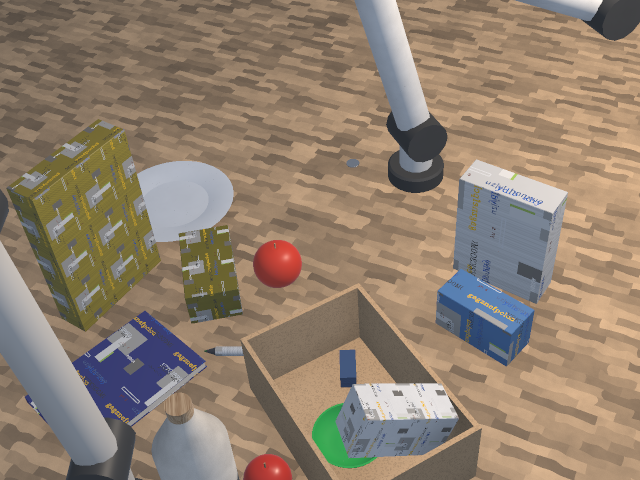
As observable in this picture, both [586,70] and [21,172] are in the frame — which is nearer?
[21,172]

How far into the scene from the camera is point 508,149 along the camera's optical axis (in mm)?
1662

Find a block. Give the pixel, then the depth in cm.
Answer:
[347,368], 127.1 cm

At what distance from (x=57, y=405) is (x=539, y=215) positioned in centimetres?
73.1

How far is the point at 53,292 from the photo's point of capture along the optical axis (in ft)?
4.469

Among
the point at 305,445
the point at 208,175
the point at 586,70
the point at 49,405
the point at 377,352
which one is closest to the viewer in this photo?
the point at 49,405

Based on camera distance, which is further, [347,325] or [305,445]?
[347,325]

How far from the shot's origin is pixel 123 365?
4.325 feet

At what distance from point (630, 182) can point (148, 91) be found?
3.411 ft

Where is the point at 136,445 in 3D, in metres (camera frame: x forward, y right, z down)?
(1.230, -0.268, 0.301)

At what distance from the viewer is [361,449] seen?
107.0cm

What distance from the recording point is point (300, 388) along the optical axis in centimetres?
128.1

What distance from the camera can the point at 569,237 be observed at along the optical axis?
58.19 inches

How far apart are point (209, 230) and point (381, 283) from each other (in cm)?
31.0

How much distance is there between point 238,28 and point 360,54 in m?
0.328

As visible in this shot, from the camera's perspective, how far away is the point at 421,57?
6.284 ft

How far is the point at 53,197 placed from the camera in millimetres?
1219

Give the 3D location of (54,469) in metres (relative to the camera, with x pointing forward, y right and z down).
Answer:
(1.210, -0.382, 0.330)
